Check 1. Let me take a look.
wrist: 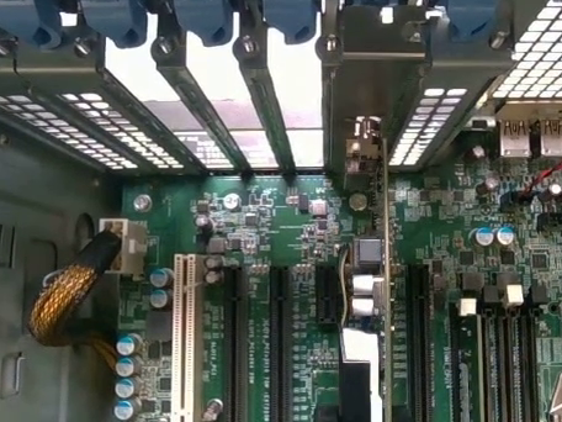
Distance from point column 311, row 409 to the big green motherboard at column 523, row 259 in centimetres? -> Best guess: 11.8 centimeters.
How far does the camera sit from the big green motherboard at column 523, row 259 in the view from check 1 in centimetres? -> Roughly 21.2 centimeters from the viewpoint.
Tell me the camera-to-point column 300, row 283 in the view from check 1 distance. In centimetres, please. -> Approximately 22.0 centimeters.
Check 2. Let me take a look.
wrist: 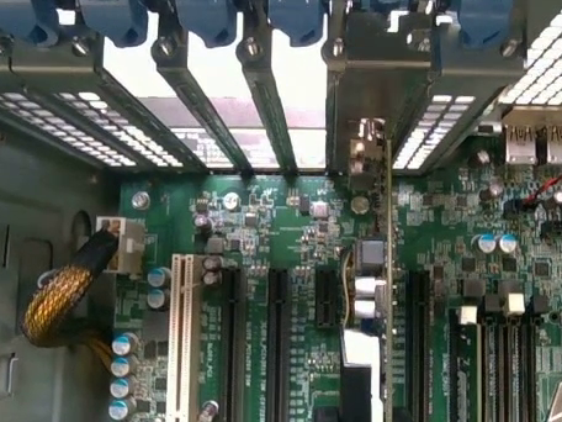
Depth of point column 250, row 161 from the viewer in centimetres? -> 21.1 centimeters or so.
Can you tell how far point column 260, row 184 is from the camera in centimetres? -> 22.6 centimeters from the camera.
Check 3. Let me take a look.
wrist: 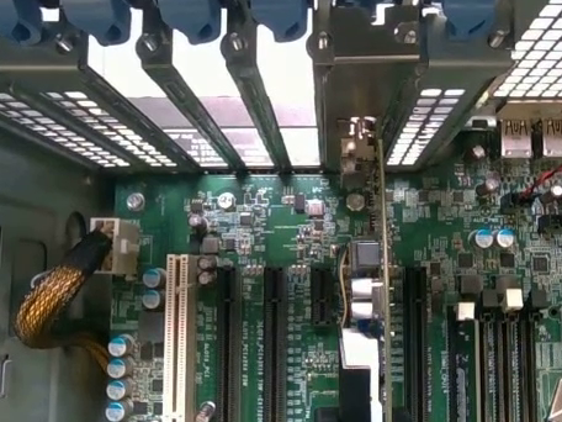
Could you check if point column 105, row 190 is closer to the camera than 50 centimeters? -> yes
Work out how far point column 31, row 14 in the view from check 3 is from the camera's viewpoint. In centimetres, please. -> Roughly 11.6 centimeters from the viewpoint.
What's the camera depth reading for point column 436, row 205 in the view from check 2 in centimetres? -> Looks like 21.7 centimeters.
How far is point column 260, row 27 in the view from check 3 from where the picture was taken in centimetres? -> Looks like 11.5 centimeters.
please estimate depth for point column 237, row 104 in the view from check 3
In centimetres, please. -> Estimated at 14.9 centimeters.
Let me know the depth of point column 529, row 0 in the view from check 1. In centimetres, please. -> It's roughly 12.1 centimeters from the lens.
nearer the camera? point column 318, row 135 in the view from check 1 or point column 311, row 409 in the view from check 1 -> Point column 318, row 135 in the view from check 1, by the look of it.
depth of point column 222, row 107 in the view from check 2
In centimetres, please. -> That's 15.1 centimeters.
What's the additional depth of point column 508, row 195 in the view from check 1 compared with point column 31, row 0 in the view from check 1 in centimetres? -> About 10.0 centimeters further away.
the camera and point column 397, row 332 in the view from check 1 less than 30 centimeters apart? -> yes
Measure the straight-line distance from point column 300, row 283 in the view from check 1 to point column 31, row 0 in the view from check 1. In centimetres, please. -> 14.7 centimeters
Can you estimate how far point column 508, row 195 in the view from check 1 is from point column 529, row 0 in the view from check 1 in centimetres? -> Close to 11.2 centimeters.
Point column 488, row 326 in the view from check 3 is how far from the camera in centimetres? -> That's 20.2 centimeters.
